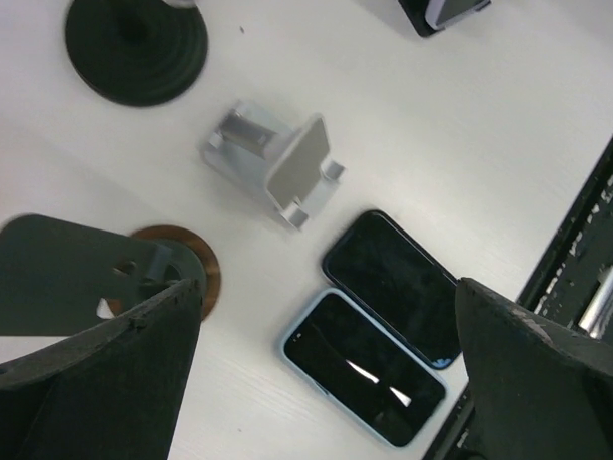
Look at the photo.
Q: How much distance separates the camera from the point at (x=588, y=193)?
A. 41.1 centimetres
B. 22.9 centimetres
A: A
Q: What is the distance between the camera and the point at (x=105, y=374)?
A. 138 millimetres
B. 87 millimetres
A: B
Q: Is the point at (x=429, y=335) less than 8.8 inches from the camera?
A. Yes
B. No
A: B
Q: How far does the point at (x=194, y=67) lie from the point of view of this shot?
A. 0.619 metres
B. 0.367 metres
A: B
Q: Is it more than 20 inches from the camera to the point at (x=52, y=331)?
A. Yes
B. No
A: B
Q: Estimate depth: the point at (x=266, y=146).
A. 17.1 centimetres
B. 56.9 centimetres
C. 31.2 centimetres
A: C
